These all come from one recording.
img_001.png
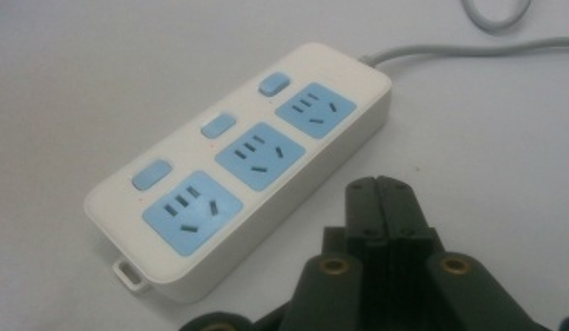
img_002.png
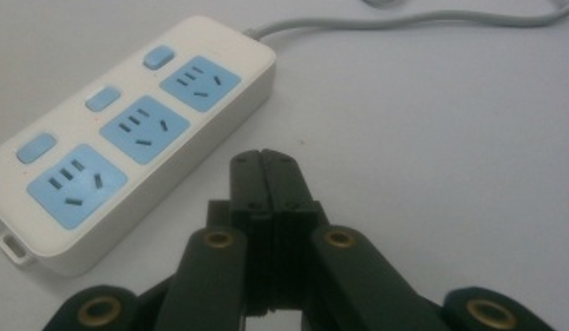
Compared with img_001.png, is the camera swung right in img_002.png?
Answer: yes
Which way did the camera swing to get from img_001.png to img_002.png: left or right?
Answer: right
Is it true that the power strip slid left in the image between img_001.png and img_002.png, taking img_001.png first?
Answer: yes
